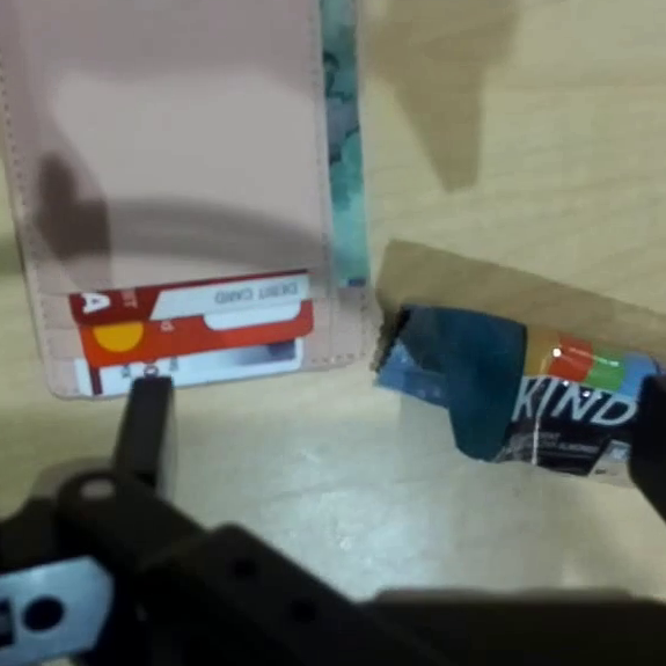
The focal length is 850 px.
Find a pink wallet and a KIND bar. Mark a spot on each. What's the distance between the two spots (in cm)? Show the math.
Pink wallet: at (149, 2), depth ≈ 17.3 cm
KIND bar: at (536, 387), depth ≈ 20.3 cm
Offset in the image plane ≈ 12.0 cm
Depth offset = 20.3 − 17.3 = 3.0 cm
Total distance = √(offset in the image plane² + depth offset²) = √(12.0² + 3.0²) = 12.4 cm
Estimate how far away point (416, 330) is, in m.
0.202
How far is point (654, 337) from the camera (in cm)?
22.7
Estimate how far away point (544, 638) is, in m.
0.091
